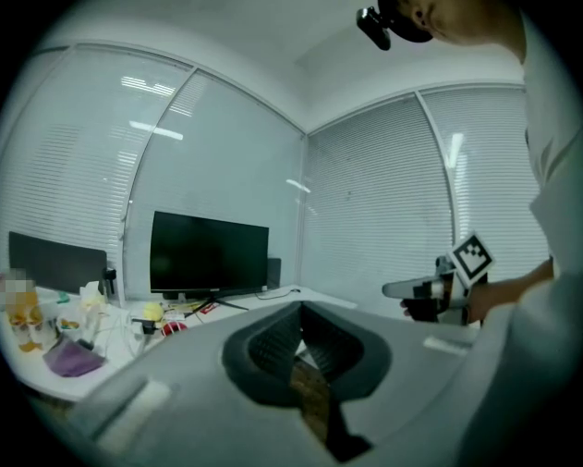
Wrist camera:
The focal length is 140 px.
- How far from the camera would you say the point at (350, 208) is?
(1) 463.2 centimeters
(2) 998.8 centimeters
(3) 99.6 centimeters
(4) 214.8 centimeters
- 3
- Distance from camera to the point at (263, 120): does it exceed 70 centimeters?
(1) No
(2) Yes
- 2
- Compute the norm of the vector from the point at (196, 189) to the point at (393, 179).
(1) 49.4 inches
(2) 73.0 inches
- 1
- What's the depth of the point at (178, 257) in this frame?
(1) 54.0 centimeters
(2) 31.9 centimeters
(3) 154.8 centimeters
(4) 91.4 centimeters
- 1
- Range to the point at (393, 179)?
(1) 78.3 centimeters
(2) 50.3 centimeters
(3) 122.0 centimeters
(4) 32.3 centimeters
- 1
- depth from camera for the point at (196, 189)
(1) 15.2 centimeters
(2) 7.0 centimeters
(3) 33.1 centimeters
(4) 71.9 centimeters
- 4
